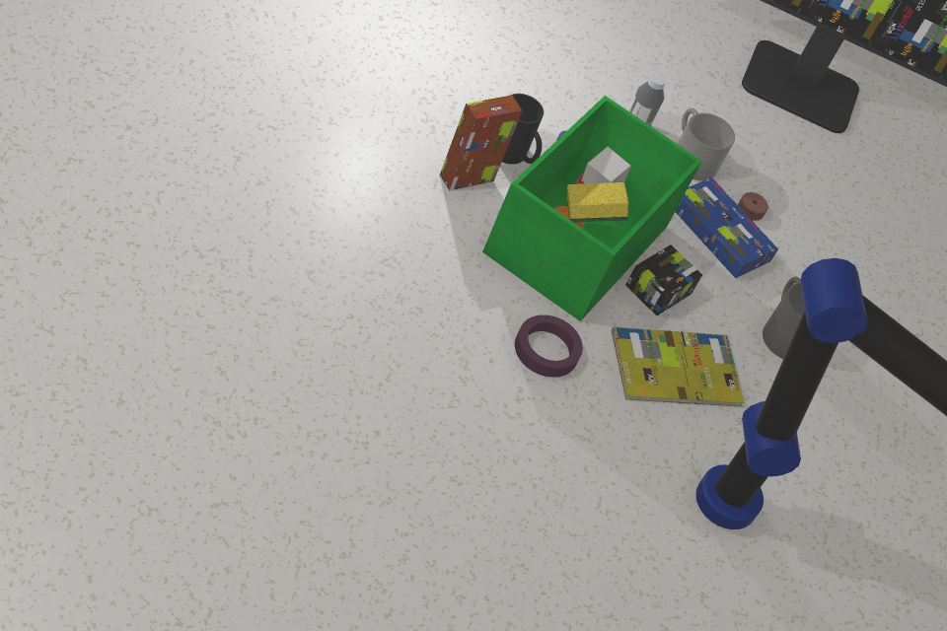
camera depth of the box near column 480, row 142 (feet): 9.1
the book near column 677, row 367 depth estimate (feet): 9.0
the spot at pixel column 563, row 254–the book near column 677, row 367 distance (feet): 0.9
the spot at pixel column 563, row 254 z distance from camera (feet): 8.8
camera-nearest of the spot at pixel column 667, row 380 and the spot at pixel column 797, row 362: spot at pixel column 797, row 362
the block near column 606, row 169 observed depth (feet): 9.2
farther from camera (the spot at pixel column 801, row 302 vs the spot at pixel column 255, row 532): spot at pixel column 801, row 302
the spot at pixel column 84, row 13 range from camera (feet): 9.5
